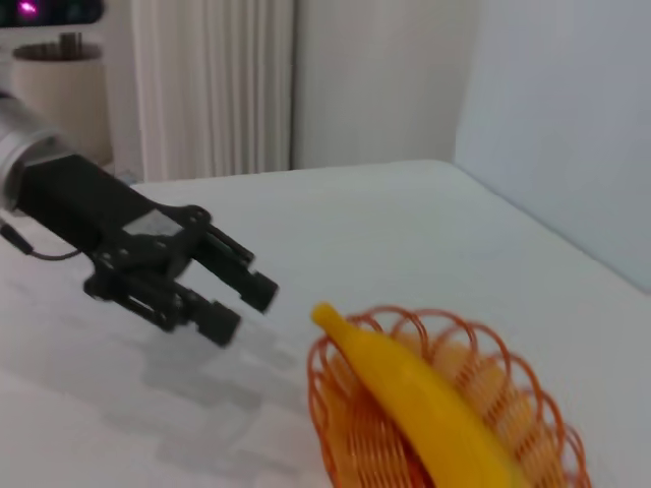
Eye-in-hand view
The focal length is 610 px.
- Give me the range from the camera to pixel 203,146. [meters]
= 1.53
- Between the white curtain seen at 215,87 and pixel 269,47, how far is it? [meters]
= 0.16
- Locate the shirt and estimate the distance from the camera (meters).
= not in this picture
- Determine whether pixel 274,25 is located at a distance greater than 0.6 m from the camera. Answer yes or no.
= yes
